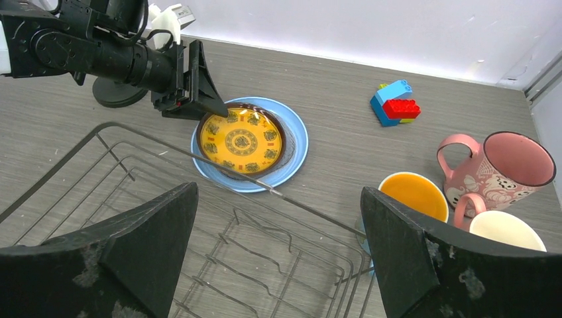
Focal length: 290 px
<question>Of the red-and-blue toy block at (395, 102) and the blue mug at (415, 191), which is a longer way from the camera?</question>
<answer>It's the red-and-blue toy block.</answer>
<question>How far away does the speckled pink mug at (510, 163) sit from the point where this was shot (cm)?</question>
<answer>Looks like 39.1 cm.</answer>
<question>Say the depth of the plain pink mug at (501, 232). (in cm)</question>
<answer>Somewhere near 33.7 cm.</answer>
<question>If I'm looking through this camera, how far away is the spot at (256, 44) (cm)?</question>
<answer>The spot at (256, 44) sits about 67.8 cm away.</answer>
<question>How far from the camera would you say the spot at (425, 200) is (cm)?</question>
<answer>Looks like 36.0 cm.</answer>
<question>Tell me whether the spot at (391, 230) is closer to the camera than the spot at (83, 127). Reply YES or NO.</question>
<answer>YES</answer>
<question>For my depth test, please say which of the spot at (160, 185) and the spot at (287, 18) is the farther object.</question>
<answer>The spot at (287, 18) sits farther back.</answer>
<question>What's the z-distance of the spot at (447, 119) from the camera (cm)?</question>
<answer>Depth: 55.9 cm.</answer>
